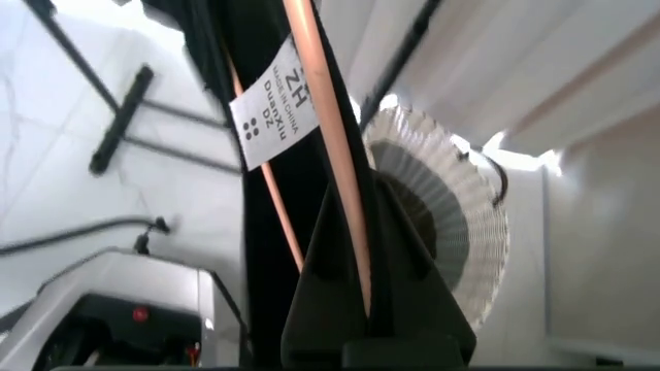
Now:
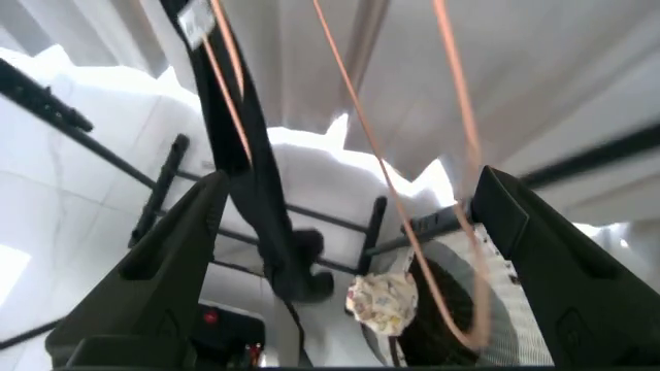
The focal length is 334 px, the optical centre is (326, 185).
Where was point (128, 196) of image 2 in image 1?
[89, 122]
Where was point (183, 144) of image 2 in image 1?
[147, 75]
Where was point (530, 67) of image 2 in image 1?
out of view
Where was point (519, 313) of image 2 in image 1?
[467, 195]
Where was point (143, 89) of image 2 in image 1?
[106, 21]
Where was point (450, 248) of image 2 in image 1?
[405, 148]
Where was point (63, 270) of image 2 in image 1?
[16, 192]
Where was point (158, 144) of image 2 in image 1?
[121, 74]
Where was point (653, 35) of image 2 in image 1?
out of view
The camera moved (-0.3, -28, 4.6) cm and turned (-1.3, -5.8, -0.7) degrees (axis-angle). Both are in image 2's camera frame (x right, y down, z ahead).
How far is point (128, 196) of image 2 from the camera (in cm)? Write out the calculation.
In image 1: (89, 122)
Lens distortion: small
With the camera's turn undone = (89, 122) rotated by (1.3, 5.8, 0.7) degrees = (136, 116)
Parallax in y = 116 - 196 = -80 px
Pixels from centre = 116 - 185 = -69 px
Depth = (focal length · move down - pixels from centre · move ahead) / parallax = (334 · (-28) - (-69) · 4.6) / (-80) = (-9352 - (-317.4)) / (-80) = -9034.6 / (-80) = 112.9 cm
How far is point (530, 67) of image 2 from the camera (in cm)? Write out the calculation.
In image 1: out of view, so can't triangulate
Estimated depth ≈ 66.3 cm
